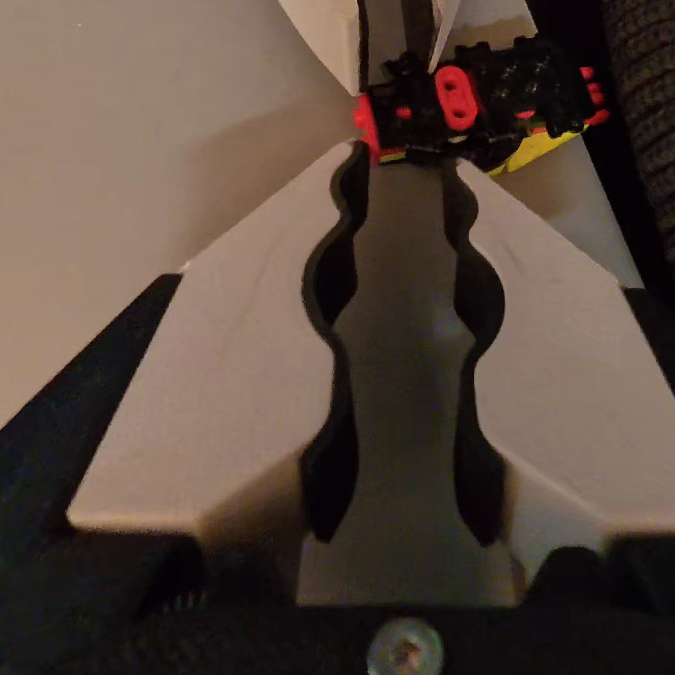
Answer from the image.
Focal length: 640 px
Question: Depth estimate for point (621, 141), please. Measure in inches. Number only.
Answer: 7

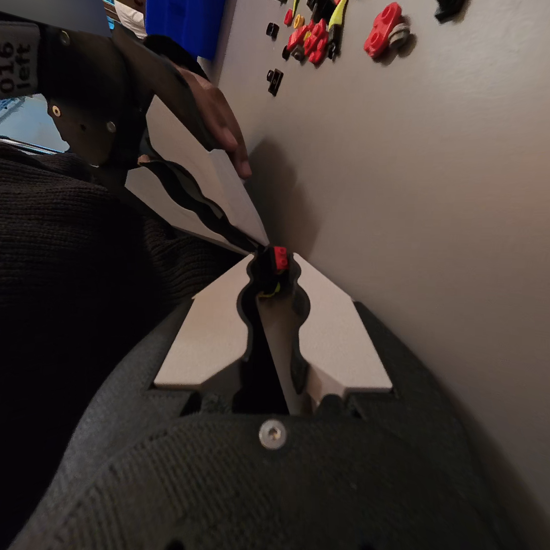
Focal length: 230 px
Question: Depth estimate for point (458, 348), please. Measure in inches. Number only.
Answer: 3

